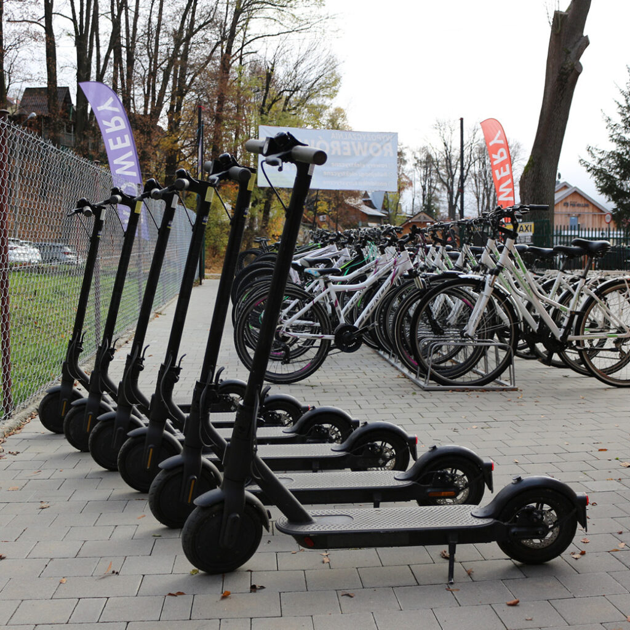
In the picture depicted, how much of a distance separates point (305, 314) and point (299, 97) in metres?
34.1

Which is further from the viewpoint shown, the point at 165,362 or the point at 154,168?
the point at 154,168

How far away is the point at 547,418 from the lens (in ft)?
17.9

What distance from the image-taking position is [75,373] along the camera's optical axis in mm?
4547

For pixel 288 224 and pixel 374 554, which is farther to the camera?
pixel 374 554

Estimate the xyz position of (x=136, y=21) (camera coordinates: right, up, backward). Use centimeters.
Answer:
(-739, 1215, -2800)

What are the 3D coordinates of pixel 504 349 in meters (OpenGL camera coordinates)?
(1.88, -0.34, -6.75)

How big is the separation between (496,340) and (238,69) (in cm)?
2981

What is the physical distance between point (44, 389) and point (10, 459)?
1849mm

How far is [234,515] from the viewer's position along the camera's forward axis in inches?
104

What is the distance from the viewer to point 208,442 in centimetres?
312

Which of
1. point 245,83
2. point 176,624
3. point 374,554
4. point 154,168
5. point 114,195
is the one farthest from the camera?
point 245,83

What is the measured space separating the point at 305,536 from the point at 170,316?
10299 millimetres

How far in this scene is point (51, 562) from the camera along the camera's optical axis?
9.53ft

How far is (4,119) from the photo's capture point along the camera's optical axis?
482 cm

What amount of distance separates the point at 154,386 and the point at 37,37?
22686 mm

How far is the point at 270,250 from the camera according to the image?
11.9 meters

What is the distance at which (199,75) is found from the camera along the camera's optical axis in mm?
29984

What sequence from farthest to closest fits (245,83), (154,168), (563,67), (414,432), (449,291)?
1. (245,83)
2. (154,168)
3. (563,67)
4. (449,291)
5. (414,432)

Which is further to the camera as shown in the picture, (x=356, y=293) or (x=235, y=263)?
(x=356, y=293)

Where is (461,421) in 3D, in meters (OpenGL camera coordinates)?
(1.16, -0.84, -5.35)

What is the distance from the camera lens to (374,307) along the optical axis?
7.13 metres

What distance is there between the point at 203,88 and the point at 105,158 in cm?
577
